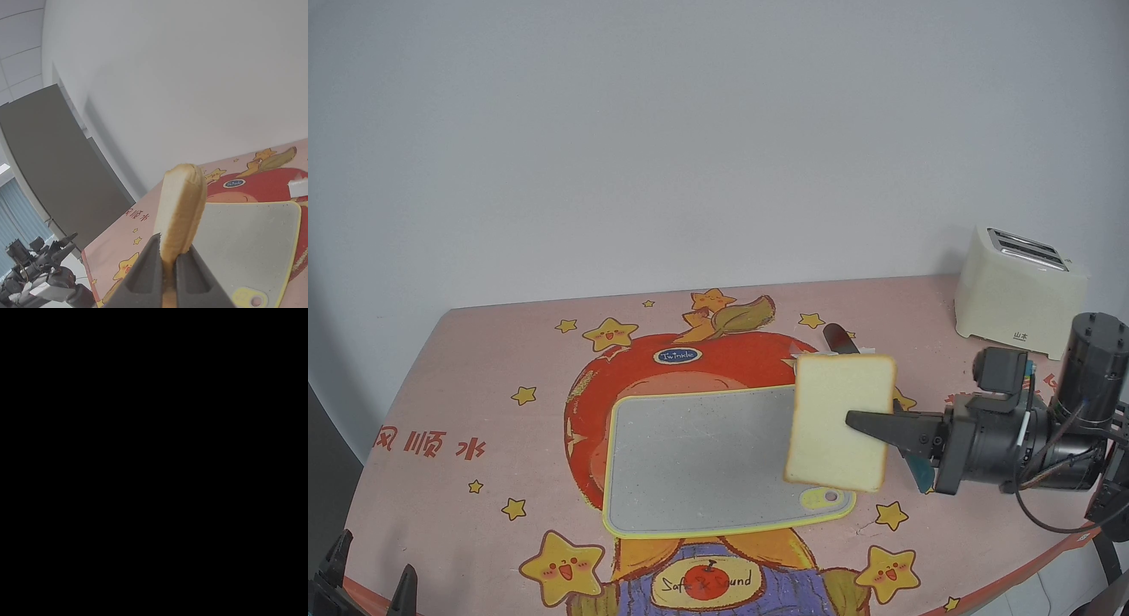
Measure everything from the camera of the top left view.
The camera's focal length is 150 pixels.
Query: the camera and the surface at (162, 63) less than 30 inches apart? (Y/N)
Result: Y.
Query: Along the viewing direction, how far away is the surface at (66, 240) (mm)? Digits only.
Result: 399
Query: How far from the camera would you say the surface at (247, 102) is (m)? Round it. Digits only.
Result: 0.38
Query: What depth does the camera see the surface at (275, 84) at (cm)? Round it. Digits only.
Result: 30
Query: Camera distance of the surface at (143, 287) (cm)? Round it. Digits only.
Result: 5
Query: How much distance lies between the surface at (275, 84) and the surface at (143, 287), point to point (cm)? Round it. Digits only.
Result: 48
